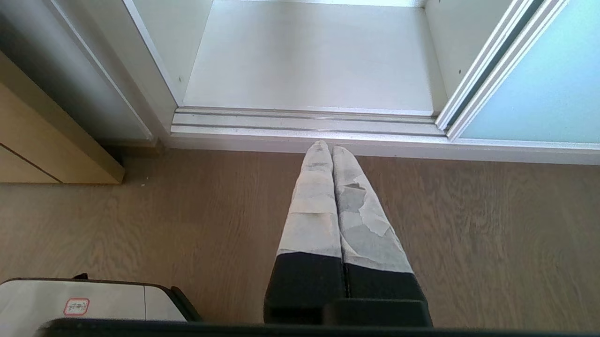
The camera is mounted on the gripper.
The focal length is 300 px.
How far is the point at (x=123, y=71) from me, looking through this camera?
Looking through the camera, the point at (x=123, y=71) is about 0.618 metres away.
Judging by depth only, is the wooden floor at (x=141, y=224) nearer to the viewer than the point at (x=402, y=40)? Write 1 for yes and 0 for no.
1
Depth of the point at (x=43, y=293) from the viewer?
The z-distance from the camera to the point at (x=43, y=293) is 0.454 metres.
